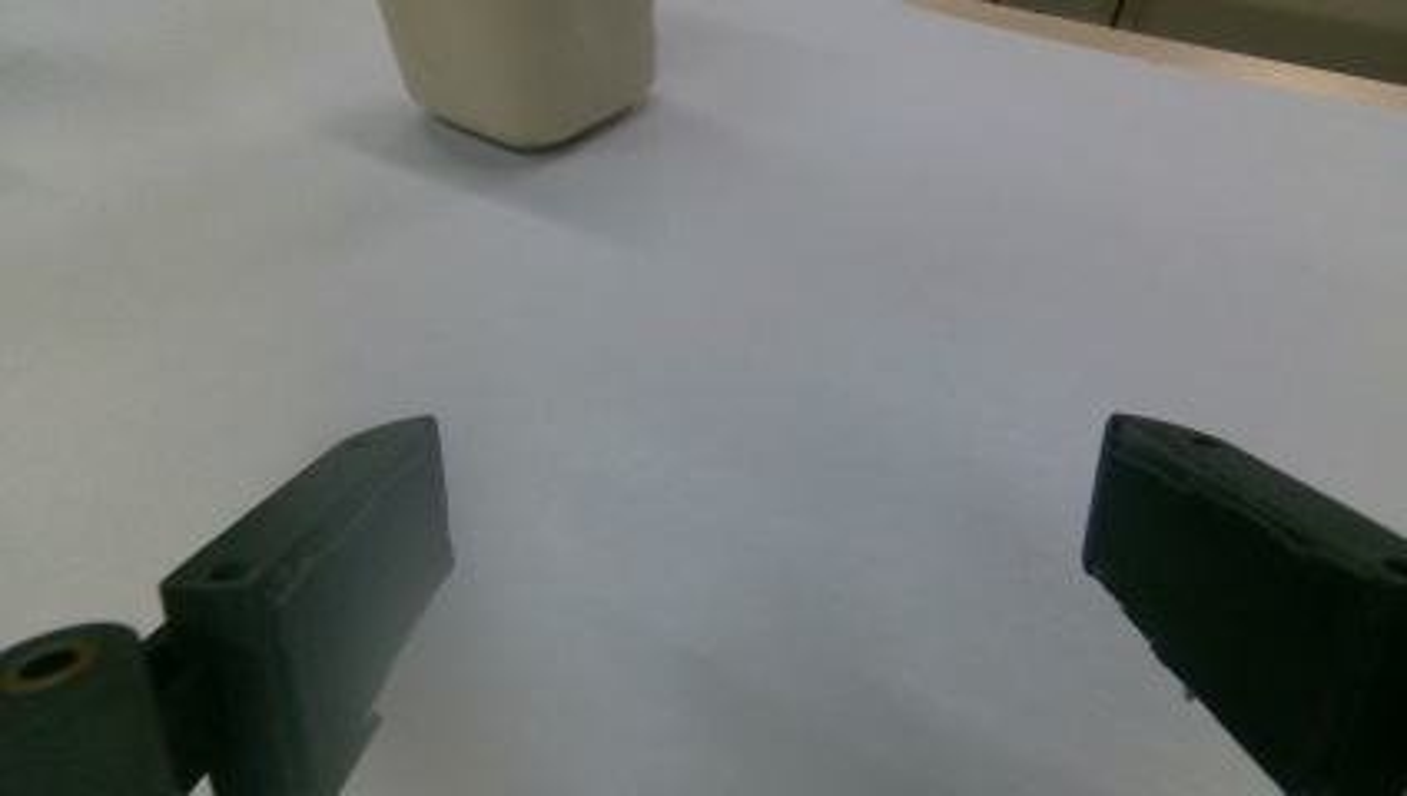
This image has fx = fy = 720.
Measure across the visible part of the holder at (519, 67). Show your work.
True size ≈ 9.4 cm
Opposite edges: (403, 74), (655, 74)
Apparent size = 655 - 403 = 252 px
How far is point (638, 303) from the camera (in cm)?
20.6
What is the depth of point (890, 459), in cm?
16.7
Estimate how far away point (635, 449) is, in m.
0.169
